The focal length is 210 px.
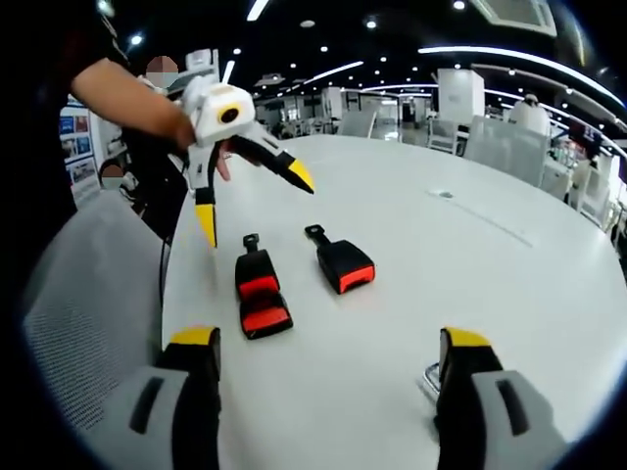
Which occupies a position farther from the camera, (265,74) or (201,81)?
(265,74)

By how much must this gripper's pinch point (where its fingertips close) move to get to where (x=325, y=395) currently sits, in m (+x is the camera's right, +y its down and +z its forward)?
(0.001, 0.066, 0.012)

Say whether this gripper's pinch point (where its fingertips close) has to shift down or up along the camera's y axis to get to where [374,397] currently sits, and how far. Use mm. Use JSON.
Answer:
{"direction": "down", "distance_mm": 66}

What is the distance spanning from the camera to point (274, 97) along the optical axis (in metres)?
5.582

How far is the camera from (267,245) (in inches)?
12.86

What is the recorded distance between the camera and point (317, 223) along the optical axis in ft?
1.202

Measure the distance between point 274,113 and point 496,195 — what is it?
22.143ft

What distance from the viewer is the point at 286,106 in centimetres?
553.9

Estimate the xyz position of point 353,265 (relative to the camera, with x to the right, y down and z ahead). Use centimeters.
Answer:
(3.6, 2.7, 22.3)

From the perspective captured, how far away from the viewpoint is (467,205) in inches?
15.19

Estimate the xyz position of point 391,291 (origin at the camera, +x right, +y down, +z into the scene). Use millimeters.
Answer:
(82, 58, 224)

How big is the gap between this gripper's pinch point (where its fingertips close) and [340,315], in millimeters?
84

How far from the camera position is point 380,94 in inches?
203.16

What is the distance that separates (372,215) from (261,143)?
0.233 meters

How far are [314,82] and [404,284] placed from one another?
730.1 cm

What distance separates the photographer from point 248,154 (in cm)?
24.8

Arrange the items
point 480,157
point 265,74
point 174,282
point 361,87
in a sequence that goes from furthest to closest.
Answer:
point 361,87 → point 265,74 → point 480,157 → point 174,282

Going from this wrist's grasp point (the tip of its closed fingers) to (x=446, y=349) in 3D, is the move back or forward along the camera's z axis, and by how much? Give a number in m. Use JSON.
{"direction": "back", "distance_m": 0.046}

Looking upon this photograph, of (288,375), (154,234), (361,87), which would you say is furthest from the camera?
(361,87)

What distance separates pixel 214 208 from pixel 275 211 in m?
0.223

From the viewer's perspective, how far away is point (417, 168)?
24.42 inches

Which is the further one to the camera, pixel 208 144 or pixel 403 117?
pixel 403 117

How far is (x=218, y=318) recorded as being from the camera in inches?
8.28

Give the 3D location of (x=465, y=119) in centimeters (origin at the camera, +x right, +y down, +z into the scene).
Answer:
(324.6, -270.4, 317.6)

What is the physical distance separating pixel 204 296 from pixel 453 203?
0.508 m

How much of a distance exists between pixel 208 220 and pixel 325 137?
4.993 feet

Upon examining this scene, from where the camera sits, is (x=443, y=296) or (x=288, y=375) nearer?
(x=288, y=375)
